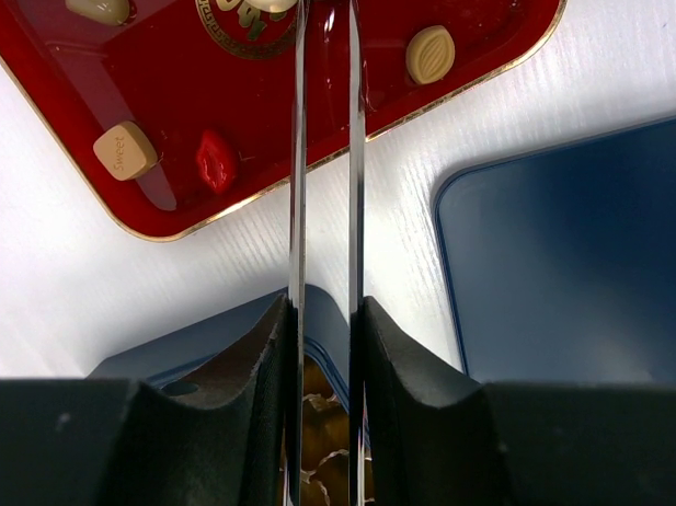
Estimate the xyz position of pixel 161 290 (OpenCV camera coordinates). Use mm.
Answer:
(-109, 23, 265)

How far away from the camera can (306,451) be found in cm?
24.7

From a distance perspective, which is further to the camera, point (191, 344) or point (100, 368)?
point (100, 368)

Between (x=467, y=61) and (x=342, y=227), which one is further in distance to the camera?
(x=342, y=227)

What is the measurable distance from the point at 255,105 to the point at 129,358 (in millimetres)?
174

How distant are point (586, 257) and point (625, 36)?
109 millimetres

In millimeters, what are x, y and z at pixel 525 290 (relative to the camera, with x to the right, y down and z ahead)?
(107, 22, 245)

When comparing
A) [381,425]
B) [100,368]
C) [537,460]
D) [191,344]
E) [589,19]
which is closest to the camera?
[537,460]

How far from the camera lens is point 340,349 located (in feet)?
0.752

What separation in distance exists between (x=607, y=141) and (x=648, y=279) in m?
0.084

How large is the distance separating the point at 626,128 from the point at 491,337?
0.431ft

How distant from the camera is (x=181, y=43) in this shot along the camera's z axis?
0.685ft

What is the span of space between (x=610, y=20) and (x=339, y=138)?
13.3cm

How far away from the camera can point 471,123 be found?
21.4 cm

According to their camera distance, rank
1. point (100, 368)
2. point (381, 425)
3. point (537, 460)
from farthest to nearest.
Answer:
1. point (100, 368)
2. point (381, 425)
3. point (537, 460)

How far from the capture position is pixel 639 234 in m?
0.227

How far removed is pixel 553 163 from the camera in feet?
0.711

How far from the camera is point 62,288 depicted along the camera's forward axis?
10.67 inches

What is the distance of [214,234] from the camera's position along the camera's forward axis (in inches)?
9.77

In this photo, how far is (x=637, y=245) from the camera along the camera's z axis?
229mm

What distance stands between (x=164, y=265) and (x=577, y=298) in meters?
0.242

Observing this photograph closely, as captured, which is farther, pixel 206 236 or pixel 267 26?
pixel 206 236

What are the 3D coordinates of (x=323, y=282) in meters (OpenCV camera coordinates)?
(-0.008, 0.017, 0.254)
